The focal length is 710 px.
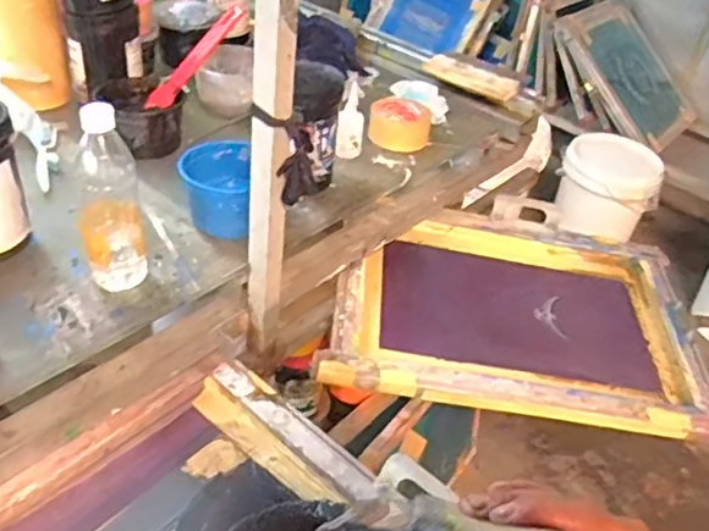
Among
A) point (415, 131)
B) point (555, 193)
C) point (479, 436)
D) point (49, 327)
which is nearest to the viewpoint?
point (49, 327)

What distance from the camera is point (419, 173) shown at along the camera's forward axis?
3.853ft

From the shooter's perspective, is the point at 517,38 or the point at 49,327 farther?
the point at 517,38

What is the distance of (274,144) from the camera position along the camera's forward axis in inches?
28.92

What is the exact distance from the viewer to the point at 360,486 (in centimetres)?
78.0

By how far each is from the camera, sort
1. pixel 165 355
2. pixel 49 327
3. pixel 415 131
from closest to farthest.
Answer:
pixel 49 327 → pixel 165 355 → pixel 415 131

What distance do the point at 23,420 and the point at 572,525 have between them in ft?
1.937

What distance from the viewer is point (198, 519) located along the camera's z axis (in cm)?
75.3

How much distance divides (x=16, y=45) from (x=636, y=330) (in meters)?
1.051

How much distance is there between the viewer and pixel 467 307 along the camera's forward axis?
105.5cm

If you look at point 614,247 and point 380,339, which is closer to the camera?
point 380,339

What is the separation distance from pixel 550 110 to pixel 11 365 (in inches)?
91.01

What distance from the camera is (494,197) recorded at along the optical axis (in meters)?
1.220

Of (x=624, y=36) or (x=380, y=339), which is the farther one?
(x=624, y=36)

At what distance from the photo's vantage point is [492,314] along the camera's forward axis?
41.52 inches

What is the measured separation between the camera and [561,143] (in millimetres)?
2628

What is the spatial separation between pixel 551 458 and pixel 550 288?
2.821 ft

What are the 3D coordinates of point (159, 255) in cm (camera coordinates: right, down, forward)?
(-23.9, -1.2, 87.3)

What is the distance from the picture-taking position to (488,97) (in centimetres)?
128.6

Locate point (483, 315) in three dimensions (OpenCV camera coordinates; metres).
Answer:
(0.194, 0.075, 1.052)

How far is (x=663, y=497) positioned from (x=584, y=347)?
883 millimetres

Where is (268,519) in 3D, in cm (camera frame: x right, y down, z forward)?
(-5.5, 16.4, 45.7)

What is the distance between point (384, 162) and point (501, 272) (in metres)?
0.255
